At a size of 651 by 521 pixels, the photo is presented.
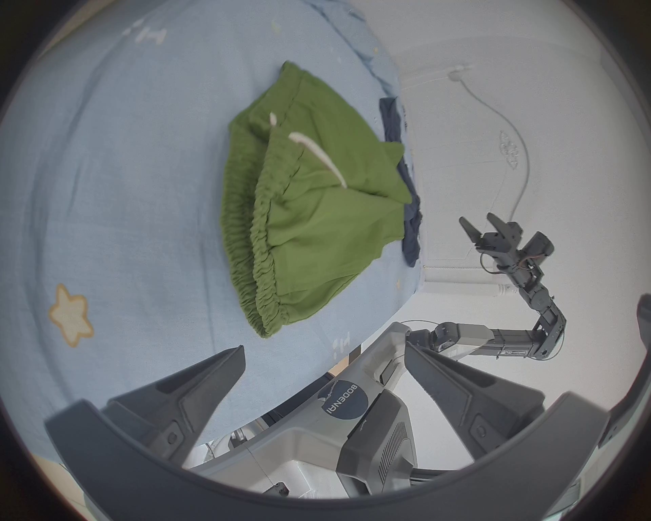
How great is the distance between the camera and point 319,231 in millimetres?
182

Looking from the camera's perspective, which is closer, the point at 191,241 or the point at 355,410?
the point at 191,241

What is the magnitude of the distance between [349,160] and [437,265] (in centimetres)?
81.9

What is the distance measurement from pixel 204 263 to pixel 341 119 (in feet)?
0.81

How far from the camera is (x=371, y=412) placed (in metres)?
0.20

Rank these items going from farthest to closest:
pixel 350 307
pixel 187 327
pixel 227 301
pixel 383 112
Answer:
pixel 383 112, pixel 350 307, pixel 227 301, pixel 187 327

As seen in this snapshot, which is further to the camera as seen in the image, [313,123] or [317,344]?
[317,344]

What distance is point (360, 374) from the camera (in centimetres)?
28.5

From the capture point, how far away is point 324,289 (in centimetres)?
21.5

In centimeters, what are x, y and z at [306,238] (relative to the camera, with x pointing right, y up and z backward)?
(-1.9, 2.2, -17.0)

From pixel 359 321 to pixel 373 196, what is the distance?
21.9 cm

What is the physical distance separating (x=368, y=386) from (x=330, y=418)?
9.4 centimetres

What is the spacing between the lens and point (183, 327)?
103mm

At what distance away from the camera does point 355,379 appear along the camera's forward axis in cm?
27.1

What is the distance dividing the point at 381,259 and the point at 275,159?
0.34 meters

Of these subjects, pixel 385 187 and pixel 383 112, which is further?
pixel 383 112

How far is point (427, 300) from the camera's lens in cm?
82.9

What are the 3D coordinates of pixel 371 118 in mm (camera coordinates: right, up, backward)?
(127, 397, -398)

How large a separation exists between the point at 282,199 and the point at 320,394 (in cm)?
27.2

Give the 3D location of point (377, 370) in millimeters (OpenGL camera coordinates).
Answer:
(114, -238, -336)

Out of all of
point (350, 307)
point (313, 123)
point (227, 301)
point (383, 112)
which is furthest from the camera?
point (383, 112)

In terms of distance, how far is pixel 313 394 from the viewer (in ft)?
0.80

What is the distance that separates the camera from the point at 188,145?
0.10 metres
